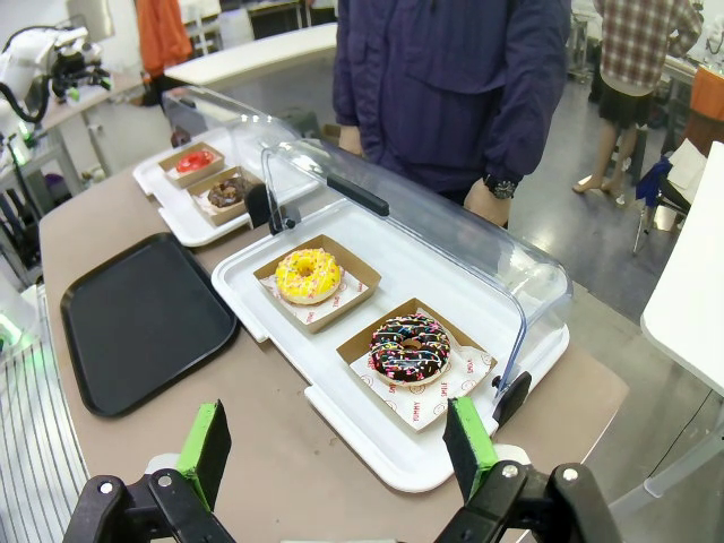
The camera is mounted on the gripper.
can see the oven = No.
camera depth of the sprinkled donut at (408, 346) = 18.1 inches.
